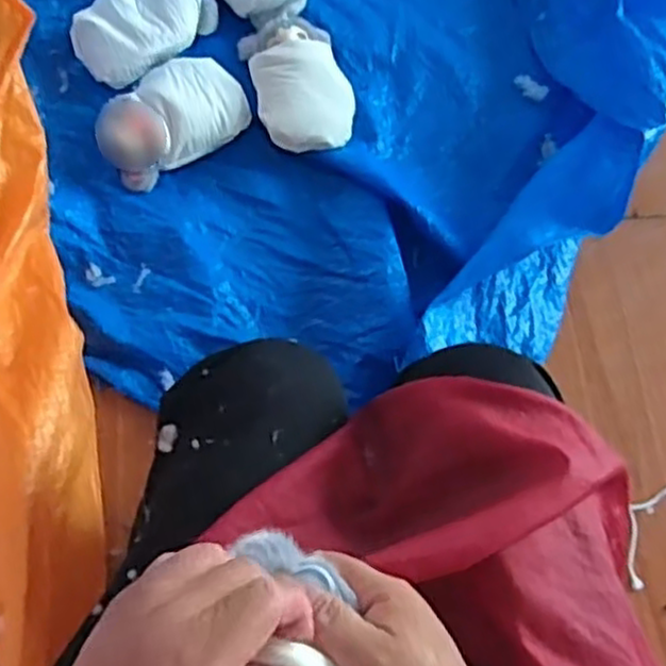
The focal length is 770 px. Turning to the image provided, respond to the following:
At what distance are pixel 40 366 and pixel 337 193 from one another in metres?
0.417

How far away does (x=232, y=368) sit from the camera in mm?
566

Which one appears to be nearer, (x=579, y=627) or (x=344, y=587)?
(x=344, y=587)

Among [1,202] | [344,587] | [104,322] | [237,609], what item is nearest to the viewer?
[237,609]

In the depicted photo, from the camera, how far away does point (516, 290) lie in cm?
87.1

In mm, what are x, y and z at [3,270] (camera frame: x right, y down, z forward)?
(-320, -61, 729)

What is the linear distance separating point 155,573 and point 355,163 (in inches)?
25.68

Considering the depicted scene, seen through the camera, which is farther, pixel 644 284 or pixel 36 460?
pixel 644 284

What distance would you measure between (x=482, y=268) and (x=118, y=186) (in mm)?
443

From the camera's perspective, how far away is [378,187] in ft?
2.912

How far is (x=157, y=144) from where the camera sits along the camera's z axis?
89.6cm

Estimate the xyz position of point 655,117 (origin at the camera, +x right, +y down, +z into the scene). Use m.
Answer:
(0.351, -0.235, 0.840)

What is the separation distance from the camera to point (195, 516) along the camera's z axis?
49.5 centimetres

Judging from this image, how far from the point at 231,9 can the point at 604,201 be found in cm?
52.5

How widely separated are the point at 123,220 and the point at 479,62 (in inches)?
19.85

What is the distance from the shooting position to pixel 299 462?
0.517 m

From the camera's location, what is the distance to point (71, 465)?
68.0 centimetres

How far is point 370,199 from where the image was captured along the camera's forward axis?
0.893 metres

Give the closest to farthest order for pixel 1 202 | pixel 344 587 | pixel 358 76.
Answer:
pixel 344 587
pixel 1 202
pixel 358 76

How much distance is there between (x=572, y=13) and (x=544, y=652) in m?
0.830

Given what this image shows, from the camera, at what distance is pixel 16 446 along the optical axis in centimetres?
63.7

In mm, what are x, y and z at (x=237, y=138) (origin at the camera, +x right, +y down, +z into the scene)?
(-120, -245, 950)

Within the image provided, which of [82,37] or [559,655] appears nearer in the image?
[559,655]
